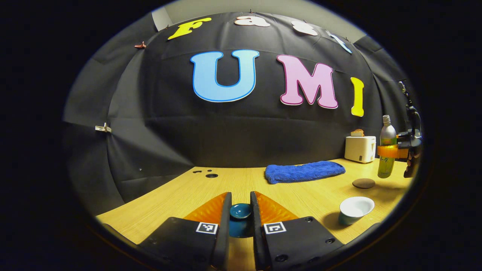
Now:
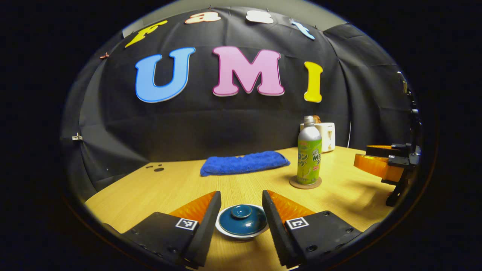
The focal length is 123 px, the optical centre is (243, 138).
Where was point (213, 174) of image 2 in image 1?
[282, 182]
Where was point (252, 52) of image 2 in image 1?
[310, 65]
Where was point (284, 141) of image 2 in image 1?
[332, 153]
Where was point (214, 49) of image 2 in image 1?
[278, 57]
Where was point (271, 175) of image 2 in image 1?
[336, 182]
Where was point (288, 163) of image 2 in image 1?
[344, 171]
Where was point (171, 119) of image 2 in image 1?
[234, 122]
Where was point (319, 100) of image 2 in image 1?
[362, 114]
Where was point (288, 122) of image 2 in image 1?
[337, 134]
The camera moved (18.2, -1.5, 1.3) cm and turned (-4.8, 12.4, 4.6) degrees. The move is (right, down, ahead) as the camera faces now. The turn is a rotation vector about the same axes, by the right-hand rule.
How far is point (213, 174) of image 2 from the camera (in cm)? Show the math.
Same point in image 1: (282, 182)
Lens distortion: too large to triangulate
Estimated depth: about 44.6 cm
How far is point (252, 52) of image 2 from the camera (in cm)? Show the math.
Same point in image 1: (310, 65)
Lens distortion: too large to triangulate
Estimated depth: about 49.5 cm
